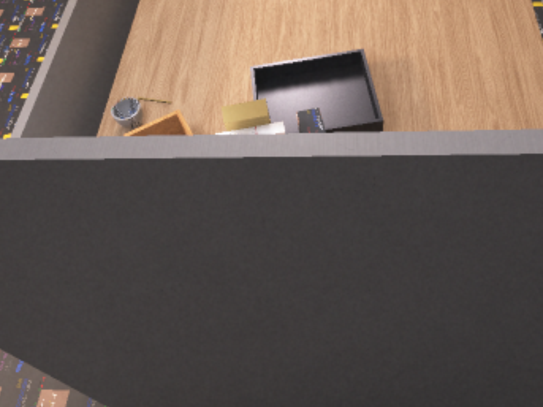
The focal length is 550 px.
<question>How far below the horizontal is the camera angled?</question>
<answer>59 deg</answer>
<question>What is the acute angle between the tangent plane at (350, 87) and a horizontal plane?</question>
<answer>0 deg</answer>
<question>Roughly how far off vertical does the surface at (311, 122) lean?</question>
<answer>90 deg</answer>
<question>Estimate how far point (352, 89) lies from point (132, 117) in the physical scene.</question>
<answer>46cm</answer>
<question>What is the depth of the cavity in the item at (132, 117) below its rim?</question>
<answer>4cm</answer>
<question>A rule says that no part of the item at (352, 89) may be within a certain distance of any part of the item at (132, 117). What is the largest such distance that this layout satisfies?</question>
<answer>24cm</answer>
